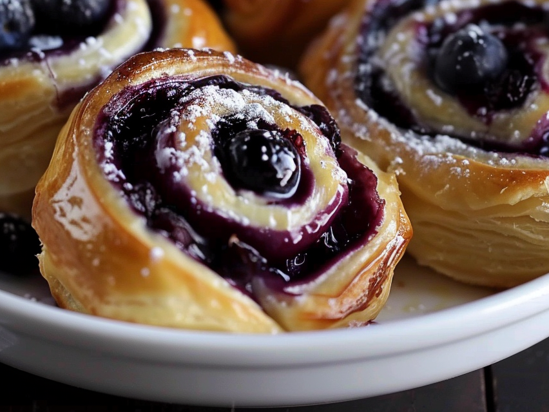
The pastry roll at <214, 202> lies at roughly 9.0 in from the camera.
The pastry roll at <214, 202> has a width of 2.5 in.
